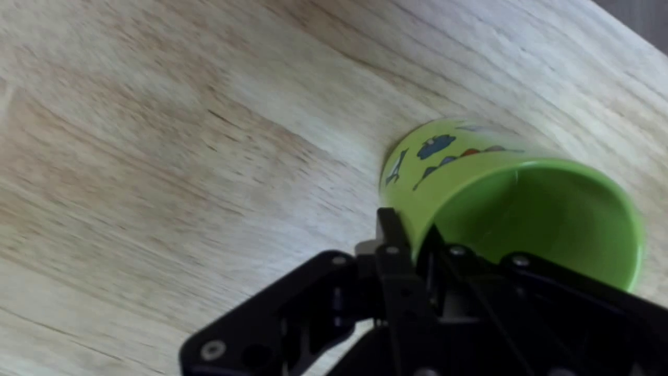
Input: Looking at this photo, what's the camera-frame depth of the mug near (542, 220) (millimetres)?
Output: 197 mm
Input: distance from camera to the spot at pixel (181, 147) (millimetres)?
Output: 223 mm
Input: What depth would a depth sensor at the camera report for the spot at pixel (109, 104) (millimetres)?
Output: 214 mm
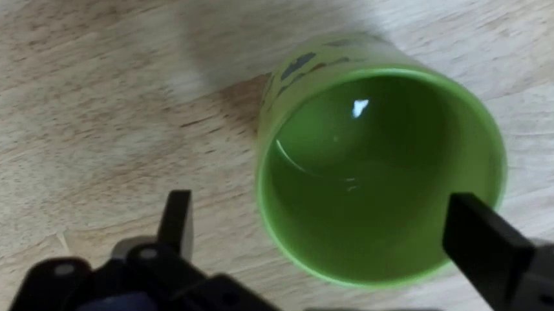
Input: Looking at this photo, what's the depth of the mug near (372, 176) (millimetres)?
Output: 249 mm
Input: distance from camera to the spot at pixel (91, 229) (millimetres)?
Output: 281 mm
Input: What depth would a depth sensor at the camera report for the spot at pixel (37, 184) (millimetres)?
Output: 269 mm
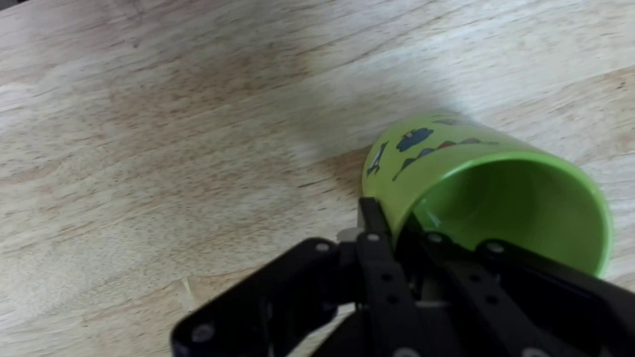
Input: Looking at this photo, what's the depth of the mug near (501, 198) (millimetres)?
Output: 208 mm
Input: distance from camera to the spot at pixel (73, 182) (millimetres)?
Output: 236 mm
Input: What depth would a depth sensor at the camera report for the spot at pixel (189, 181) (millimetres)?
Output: 235 mm
